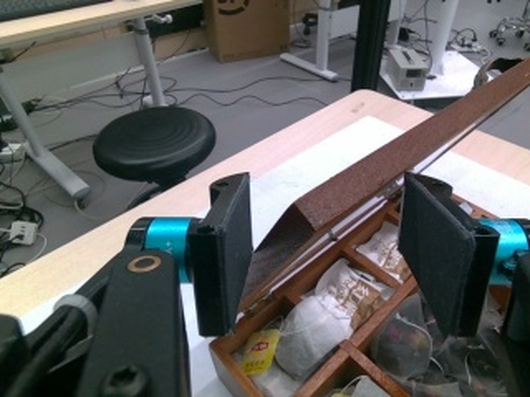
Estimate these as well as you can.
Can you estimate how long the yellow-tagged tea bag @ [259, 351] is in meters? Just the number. 0.03
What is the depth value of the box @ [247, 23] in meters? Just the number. 2.33
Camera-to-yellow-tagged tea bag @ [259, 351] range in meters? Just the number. 0.24
